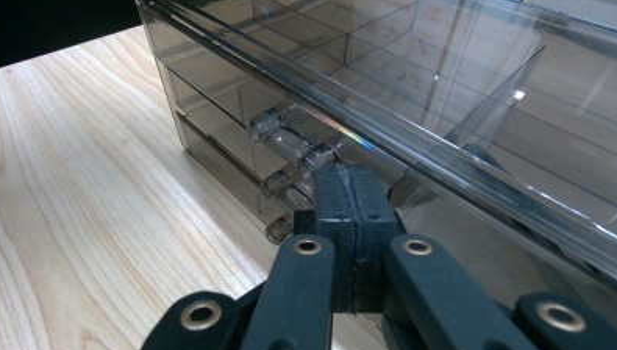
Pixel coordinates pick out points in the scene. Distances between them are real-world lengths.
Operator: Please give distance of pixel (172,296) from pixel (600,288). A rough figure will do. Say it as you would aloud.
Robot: Sixteen centimetres
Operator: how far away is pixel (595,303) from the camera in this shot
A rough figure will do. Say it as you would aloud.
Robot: Six centimetres
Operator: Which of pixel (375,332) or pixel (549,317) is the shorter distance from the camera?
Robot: Pixel (549,317)
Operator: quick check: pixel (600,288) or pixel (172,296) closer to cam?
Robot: Pixel (600,288)
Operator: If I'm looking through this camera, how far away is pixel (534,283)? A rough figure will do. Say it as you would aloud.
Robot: Seven centimetres
